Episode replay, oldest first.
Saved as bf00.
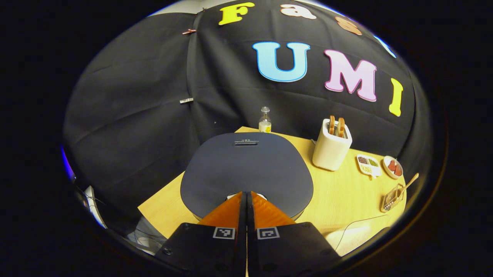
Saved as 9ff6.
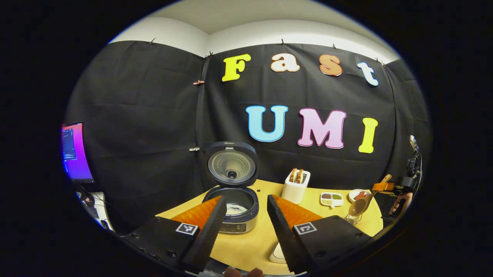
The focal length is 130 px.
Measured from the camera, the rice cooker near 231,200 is 53.4 cm away.
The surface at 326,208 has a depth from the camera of 48.5 cm.
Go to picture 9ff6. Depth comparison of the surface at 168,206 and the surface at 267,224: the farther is the surface at 168,206.
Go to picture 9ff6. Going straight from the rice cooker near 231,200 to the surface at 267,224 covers 22.3 cm.
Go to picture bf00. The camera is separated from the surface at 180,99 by 74.5 cm.
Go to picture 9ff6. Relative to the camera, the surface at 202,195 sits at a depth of 68.6 cm.
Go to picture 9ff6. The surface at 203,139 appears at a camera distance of 116.3 cm.
